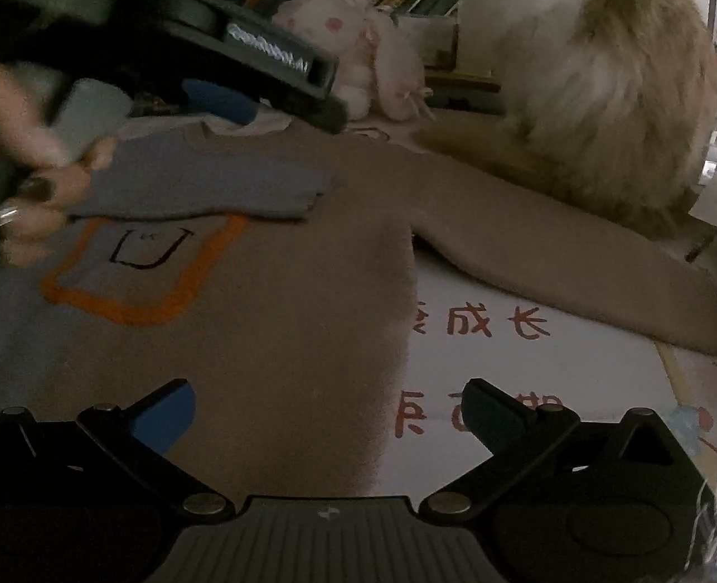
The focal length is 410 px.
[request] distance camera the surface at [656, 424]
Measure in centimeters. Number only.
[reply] 7.5
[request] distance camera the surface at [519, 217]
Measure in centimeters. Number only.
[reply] 30.0
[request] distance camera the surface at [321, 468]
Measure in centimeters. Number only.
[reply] 15.8
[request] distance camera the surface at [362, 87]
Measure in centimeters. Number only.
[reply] 44.4
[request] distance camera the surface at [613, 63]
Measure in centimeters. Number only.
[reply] 24.6
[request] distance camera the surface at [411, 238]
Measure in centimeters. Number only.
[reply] 25.5
